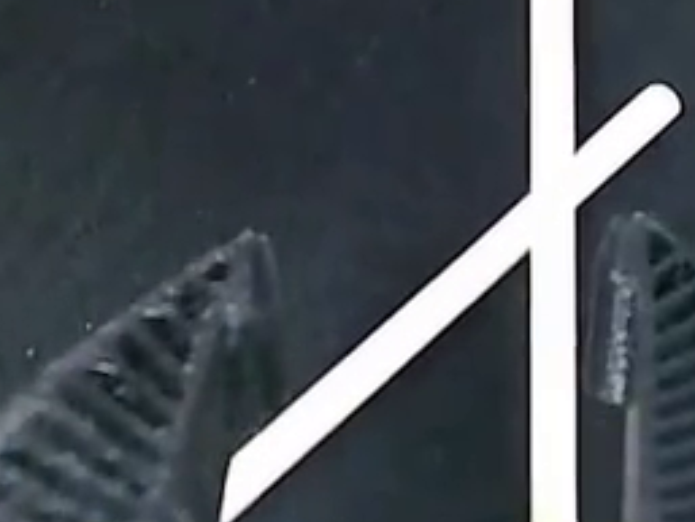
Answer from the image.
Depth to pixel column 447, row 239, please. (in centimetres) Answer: About 16.7 cm.
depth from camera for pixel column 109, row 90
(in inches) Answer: About 6.5 in.
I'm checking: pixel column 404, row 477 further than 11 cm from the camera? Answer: Yes.
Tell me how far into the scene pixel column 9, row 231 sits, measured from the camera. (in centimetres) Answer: About 16.0 cm.
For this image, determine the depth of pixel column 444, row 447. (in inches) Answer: About 6.4 in.
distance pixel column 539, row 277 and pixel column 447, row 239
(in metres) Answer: About 0.014 m.
